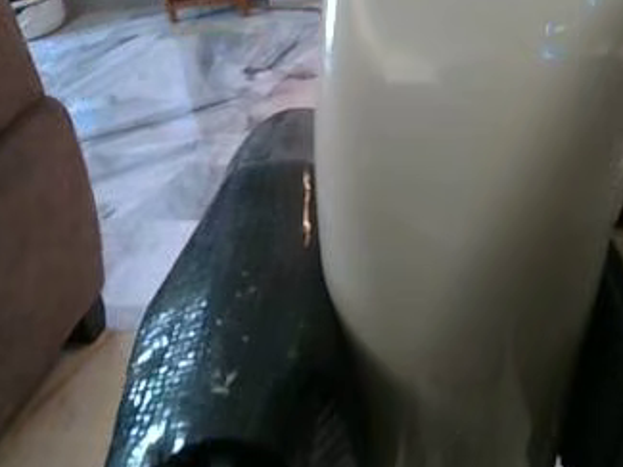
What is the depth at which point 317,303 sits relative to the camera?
6.9 cm

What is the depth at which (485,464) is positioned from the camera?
0.249ft

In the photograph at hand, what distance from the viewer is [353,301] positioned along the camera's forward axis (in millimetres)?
70

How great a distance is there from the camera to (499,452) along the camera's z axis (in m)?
0.075

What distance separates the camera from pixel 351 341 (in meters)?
0.071
